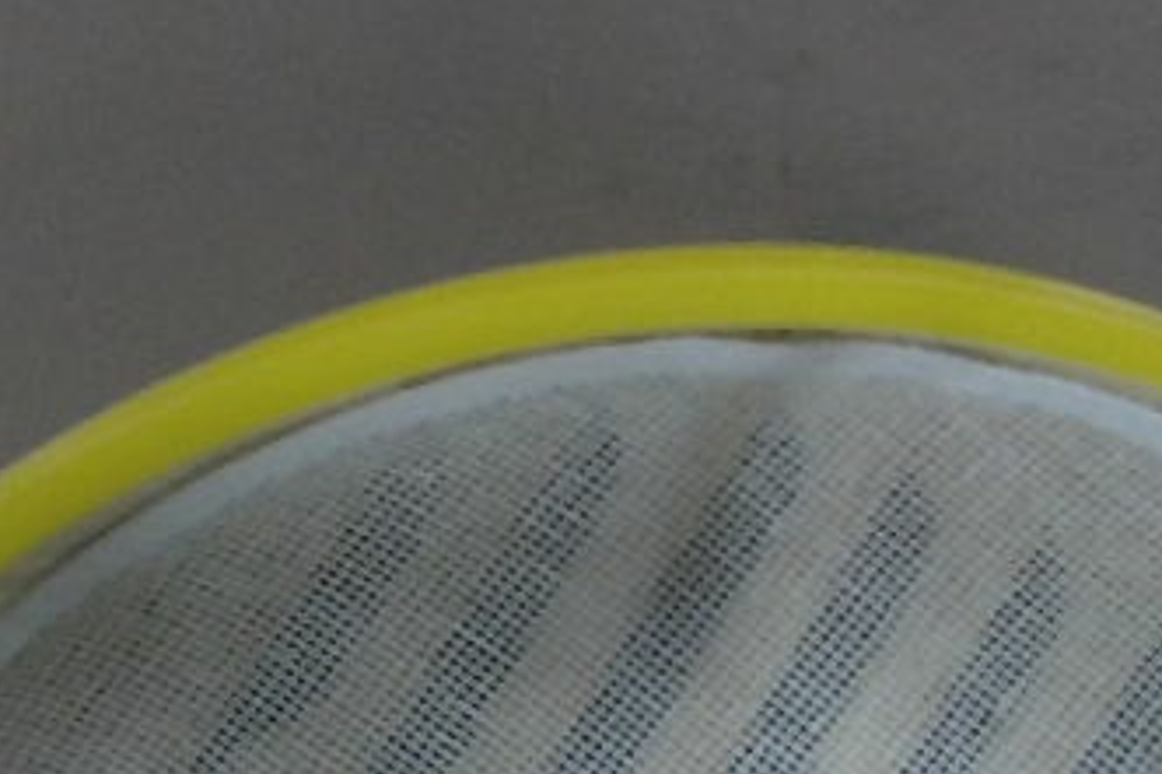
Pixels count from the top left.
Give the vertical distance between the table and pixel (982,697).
It's 2.5 cm up.

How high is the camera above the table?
The camera is at 19.1 cm.

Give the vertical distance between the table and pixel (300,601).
Its height is 3.1 cm.

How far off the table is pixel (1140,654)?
Its height is 2.7 cm.

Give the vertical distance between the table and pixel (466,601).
Its height is 2.9 cm.

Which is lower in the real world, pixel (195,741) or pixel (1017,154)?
Pixel (1017,154) is lower.

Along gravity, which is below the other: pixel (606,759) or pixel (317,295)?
Pixel (317,295) is lower.

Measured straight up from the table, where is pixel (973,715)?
Its height is 2.5 cm.

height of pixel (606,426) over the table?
Its height is 3.5 cm.

